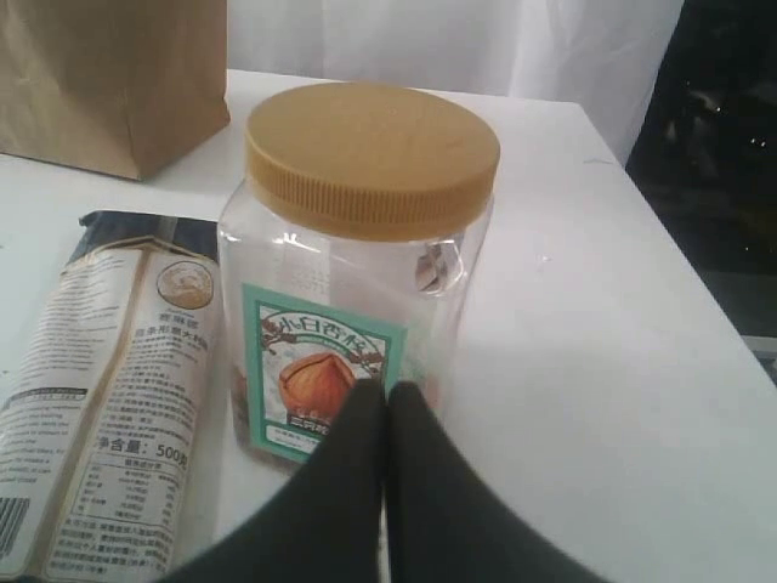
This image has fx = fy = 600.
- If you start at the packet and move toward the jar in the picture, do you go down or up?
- Up
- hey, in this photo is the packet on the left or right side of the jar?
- Left
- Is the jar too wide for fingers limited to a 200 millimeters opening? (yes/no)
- No
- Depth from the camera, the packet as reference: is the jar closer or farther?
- Closer
